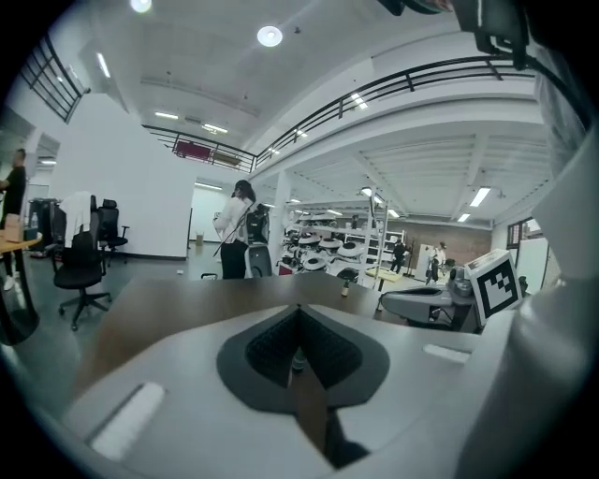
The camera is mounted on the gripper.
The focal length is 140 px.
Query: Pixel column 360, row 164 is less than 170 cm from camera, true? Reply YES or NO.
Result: NO
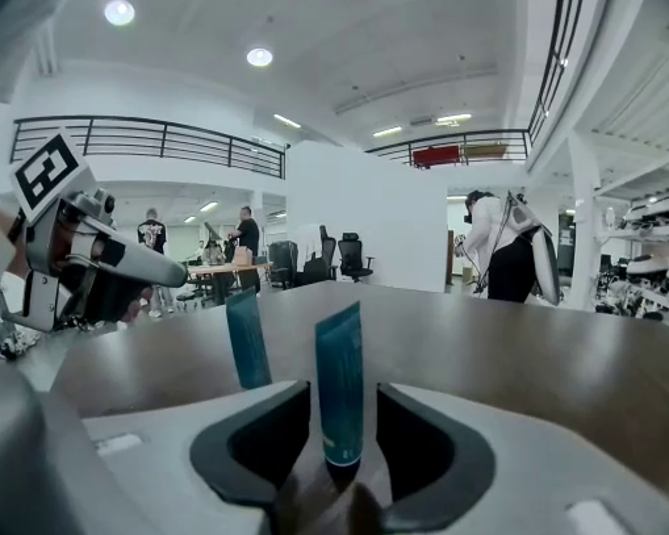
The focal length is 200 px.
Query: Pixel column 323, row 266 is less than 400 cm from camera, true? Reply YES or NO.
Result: YES
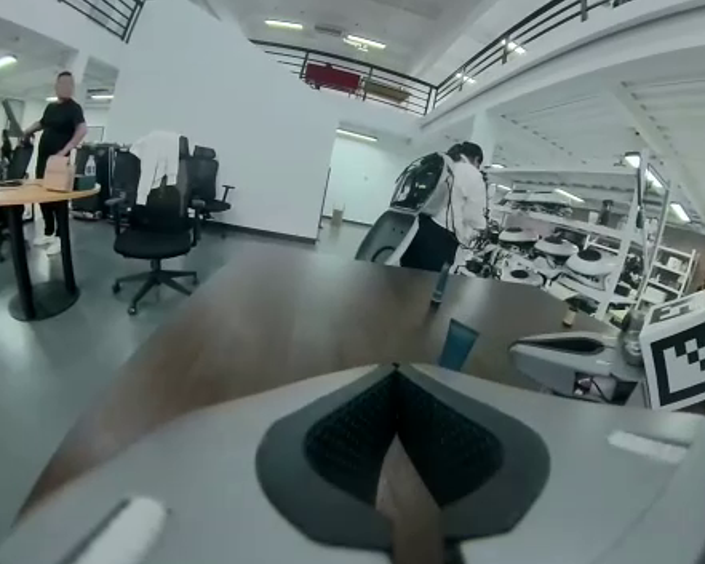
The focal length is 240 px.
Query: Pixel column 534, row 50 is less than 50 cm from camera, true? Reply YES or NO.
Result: NO
